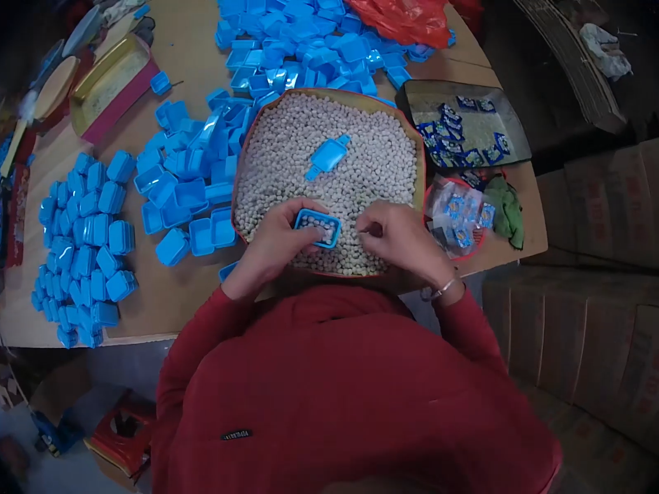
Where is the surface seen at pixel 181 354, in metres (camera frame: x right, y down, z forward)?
(-0.197, 0.140, 0.272)

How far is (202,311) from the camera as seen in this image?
285mm

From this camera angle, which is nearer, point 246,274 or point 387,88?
point 246,274

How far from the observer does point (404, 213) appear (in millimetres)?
307

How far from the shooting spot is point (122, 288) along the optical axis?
336 millimetres

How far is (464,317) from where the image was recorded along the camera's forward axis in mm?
308

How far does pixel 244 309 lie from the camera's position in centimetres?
30.0

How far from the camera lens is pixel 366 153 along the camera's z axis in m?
0.41

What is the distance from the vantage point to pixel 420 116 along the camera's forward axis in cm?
43.9

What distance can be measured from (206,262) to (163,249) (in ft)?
0.26

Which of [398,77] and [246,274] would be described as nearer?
[246,274]

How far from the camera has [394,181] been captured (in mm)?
405

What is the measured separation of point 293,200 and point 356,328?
0.576 ft

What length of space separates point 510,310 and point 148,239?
4.675 feet

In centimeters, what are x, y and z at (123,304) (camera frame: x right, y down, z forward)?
(-41.8, 11.2, 37.8)

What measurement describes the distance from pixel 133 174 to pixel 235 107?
0.832 ft

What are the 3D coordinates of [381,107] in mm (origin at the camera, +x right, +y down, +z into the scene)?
(91, -251, 399)

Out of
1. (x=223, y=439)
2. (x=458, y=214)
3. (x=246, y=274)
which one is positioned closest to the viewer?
(x=223, y=439)

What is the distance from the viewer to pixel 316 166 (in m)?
0.40

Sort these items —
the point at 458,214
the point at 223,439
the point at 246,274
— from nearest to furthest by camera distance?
the point at 223,439 → the point at 246,274 → the point at 458,214

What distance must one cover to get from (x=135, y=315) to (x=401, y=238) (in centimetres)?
49.5

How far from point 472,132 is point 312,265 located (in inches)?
17.18
